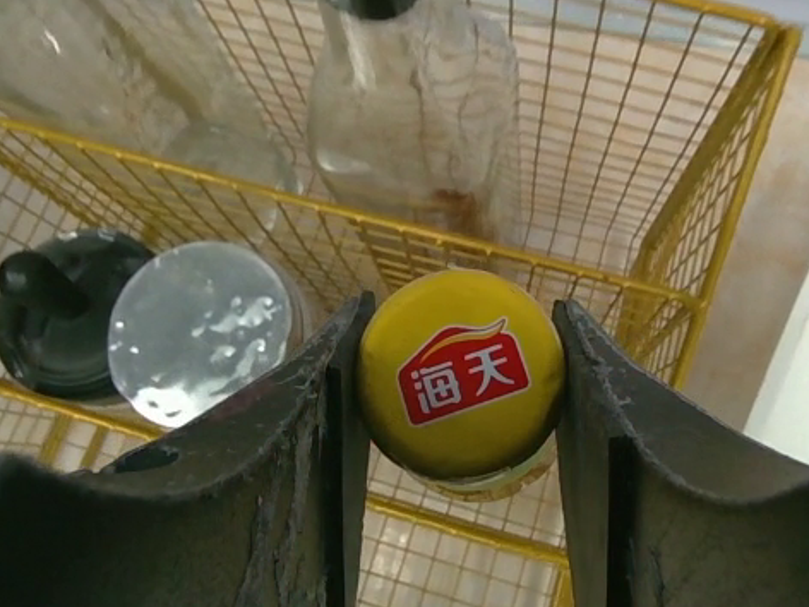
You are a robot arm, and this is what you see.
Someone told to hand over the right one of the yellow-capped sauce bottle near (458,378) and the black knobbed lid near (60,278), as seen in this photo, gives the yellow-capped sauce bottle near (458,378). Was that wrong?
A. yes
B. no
B
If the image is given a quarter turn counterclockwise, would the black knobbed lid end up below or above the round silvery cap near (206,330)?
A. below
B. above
A
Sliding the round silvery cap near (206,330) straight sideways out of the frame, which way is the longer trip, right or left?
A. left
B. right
B
